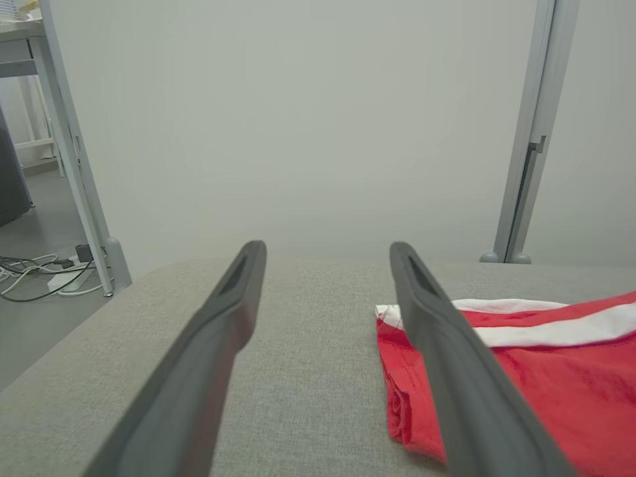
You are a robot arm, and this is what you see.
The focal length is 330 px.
Q1. From this vantage point, how far off is the garment near <609, 371>? Reply in plain English.
A1. Along the camera's viewing axis, the garment near <609, 371> is 8in out.

Q2. Please tell me the depth of the surface at <265, 350> as seen from the camera. Reply in plain English.
A2. From where the picture was taken, the surface at <265, 350> is about 12in away.

Q3. Say the depth of the surface at <400, 384>. Reply in plain English.
A3. Along the camera's viewing axis, the surface at <400, 384> is 9in out.

